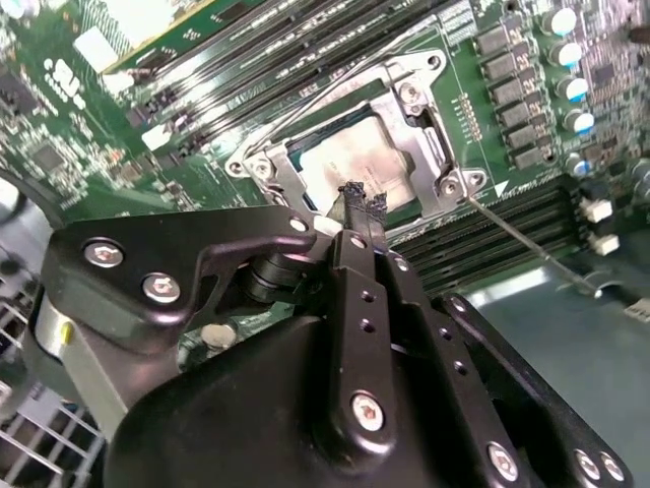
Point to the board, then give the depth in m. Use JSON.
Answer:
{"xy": [61, 111], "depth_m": 0.171}

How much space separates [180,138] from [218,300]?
0.093 m

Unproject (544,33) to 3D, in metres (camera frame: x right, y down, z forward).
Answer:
(0.083, -0.079, 0.150)

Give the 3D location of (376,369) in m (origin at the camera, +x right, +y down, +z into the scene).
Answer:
(0.009, 0.022, 0.071)

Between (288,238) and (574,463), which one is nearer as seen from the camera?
(574,463)

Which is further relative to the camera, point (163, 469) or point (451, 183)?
point (451, 183)

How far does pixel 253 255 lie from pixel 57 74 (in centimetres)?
13.2

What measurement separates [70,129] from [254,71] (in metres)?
0.087

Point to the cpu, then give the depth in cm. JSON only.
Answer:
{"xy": [344, 153], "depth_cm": 17.0}

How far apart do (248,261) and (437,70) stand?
0.109 meters

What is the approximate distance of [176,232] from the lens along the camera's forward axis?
0.086 m

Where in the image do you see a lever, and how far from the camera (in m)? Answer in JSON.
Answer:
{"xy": [528, 242], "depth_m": 0.193}

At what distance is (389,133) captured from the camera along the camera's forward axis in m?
0.163

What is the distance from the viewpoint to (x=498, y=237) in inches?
7.76

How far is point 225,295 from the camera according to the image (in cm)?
10.4

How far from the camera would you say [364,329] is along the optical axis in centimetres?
8.3

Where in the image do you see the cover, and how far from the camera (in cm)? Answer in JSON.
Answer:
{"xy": [421, 128], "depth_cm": 16.9}

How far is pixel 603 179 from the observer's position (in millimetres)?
177

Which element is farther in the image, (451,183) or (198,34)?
(451,183)

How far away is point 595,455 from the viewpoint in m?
0.080

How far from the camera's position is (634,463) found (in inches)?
5.18
